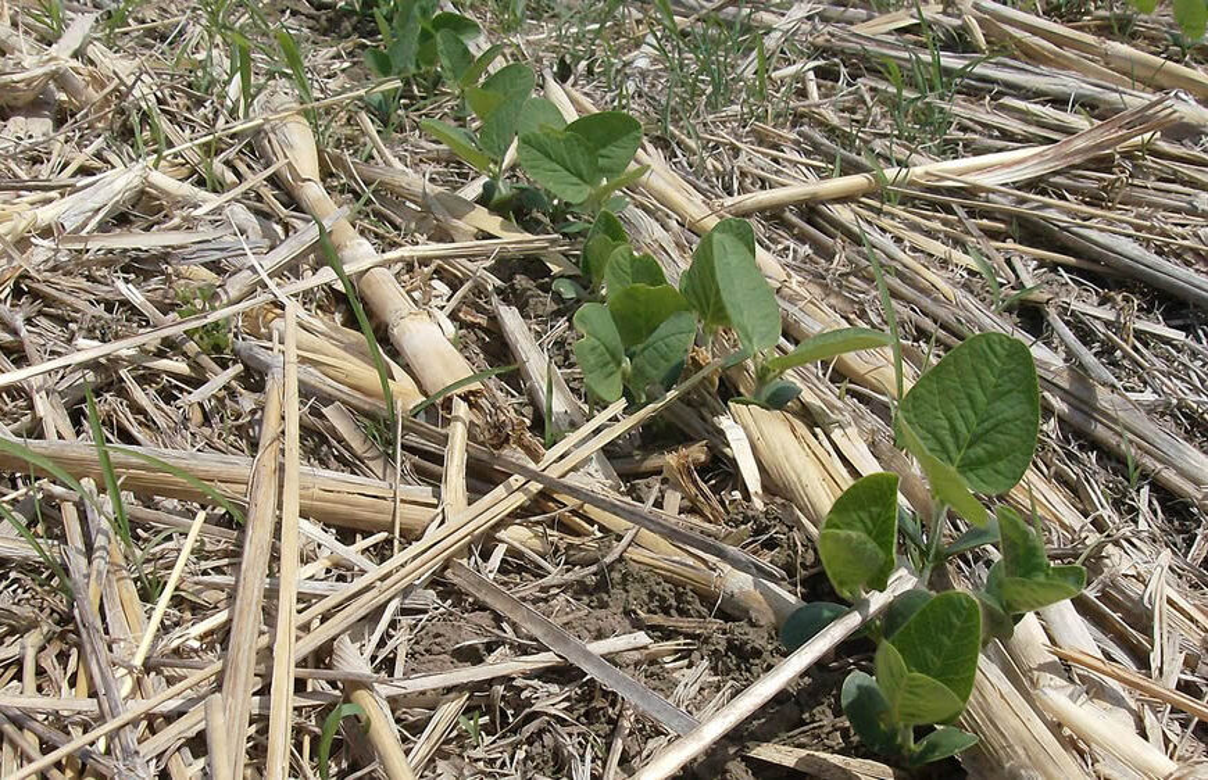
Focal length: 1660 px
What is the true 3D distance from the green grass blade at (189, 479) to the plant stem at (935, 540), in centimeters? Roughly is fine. 22 centimeters.
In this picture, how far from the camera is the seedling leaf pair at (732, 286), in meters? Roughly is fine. 0.53 meters.
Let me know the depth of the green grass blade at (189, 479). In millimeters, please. 495 millimeters.
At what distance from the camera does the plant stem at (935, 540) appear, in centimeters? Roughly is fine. 49 centimeters.
